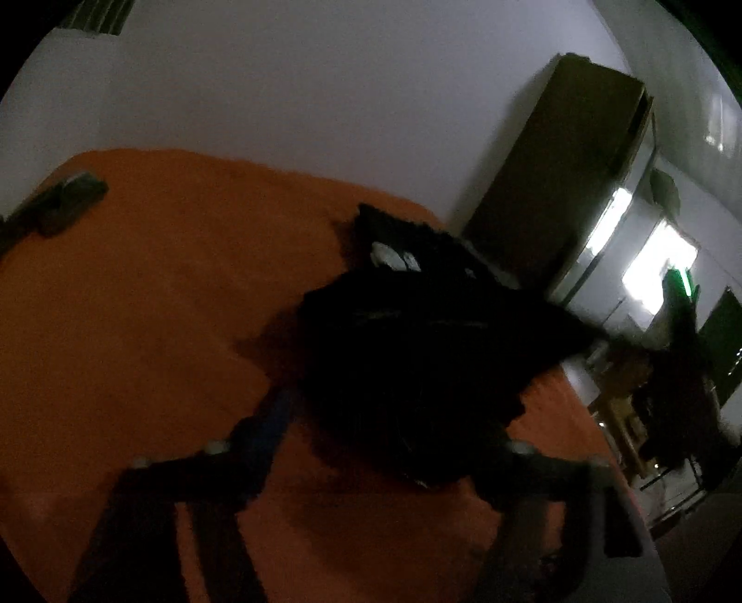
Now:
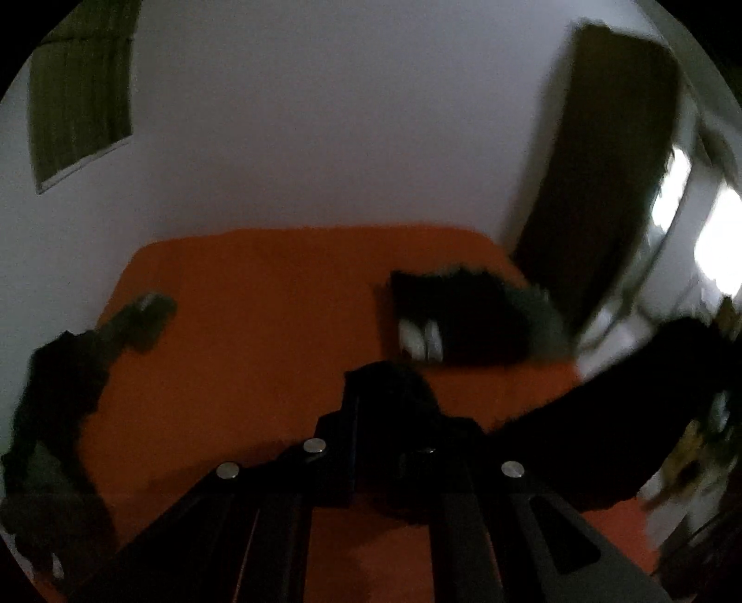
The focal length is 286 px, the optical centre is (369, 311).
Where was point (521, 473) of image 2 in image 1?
on the gripper
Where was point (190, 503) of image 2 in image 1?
on the gripper
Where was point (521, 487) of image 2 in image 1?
on the gripper
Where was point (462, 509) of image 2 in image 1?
on the gripper
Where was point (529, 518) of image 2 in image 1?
on the gripper
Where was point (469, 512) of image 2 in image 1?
on the gripper
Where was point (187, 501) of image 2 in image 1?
on the gripper
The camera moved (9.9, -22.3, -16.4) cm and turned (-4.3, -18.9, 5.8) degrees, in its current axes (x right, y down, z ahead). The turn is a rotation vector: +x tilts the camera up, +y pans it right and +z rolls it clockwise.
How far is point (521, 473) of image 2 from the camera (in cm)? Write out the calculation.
Same point in image 1: it moves with the camera, so can't triangulate
Depth ≈ 7.4 cm
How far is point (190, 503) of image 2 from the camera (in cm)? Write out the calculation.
Same point in image 1: it moves with the camera, so can't triangulate
Depth ≈ 5.9 cm
